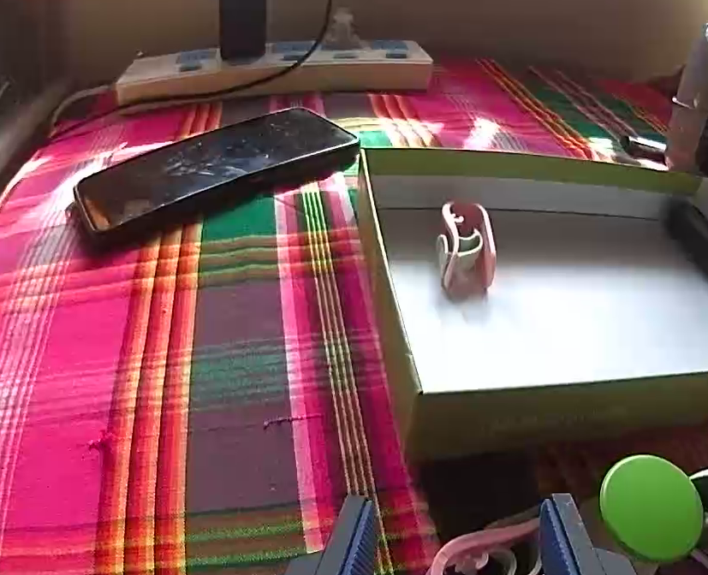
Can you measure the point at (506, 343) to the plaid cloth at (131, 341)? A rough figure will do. My estimate is 15 cm.
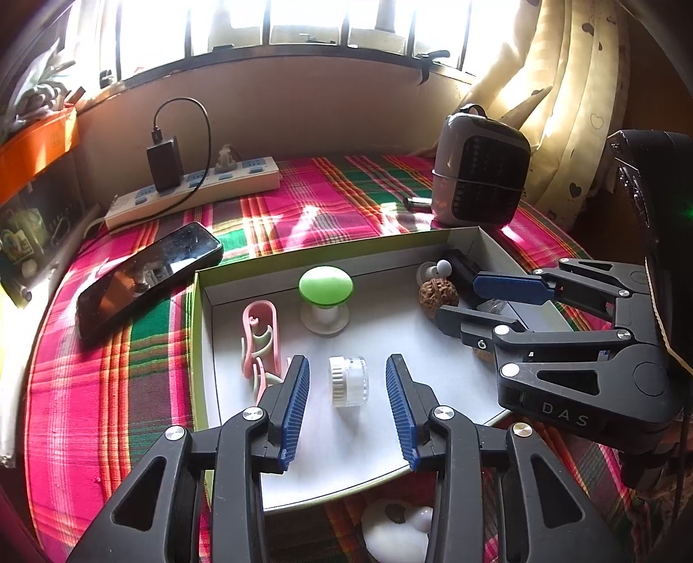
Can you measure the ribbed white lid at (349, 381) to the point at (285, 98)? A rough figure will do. My estimate is 46 cm.
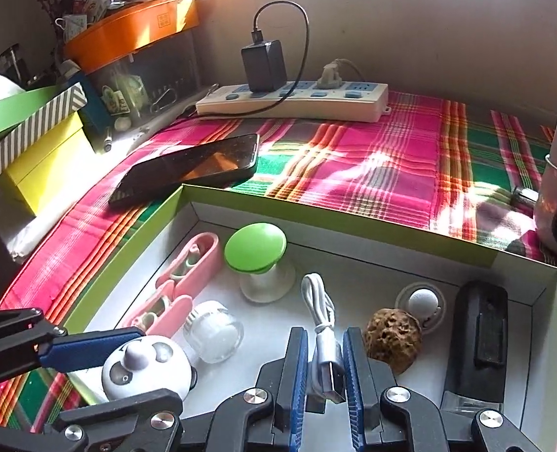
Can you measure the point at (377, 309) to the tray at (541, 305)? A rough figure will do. My estimate is 9 cm.
